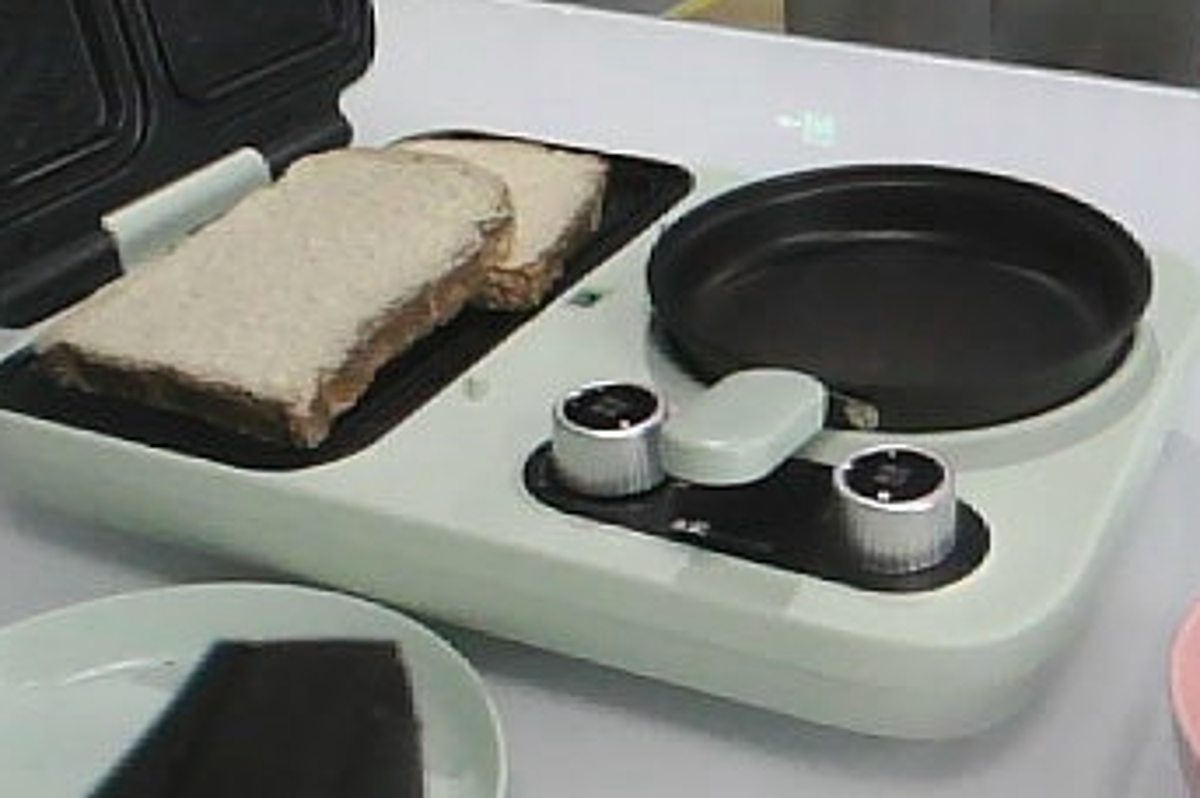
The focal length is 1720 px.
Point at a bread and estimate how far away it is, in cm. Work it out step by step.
Location: (267, 320)
Edges: (148, 405), (498, 180)
Size in pixels = √((498 − 148)² + (405 − 180)²) = 416 px
Actual size ≈ 13.4 cm
Depth = focal length × actual size ÷ size in pixels = 1720 × 13.4 ÷ 416 = 55.4 cm
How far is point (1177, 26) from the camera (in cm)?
176.7
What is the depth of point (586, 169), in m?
0.666
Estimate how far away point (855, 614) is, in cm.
42.4
